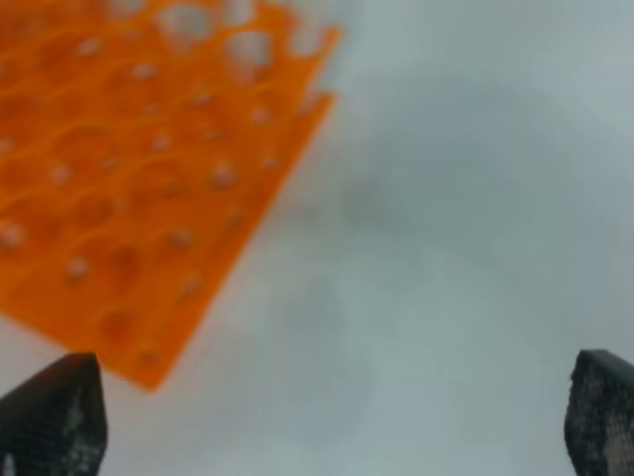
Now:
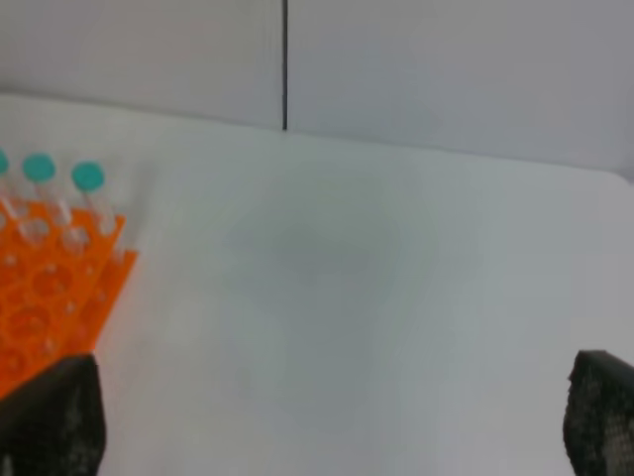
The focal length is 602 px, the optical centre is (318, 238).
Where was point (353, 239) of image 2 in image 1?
out of view
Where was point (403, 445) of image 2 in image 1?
out of view
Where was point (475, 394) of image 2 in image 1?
out of view
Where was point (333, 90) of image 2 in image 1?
out of view
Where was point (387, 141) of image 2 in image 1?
out of view
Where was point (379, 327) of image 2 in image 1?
out of view
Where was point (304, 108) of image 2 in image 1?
out of view
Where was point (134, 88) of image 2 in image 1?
out of view
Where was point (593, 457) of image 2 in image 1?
on the gripper
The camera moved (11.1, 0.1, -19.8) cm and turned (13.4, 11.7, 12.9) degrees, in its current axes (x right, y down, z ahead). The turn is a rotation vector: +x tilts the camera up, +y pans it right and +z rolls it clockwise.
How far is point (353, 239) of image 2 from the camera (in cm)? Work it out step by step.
In image 1: out of view, so can't triangulate
Estimated depth: about 54.2 cm
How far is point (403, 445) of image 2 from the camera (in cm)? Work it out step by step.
In image 1: out of view, so can't triangulate
Estimated depth: about 43.1 cm
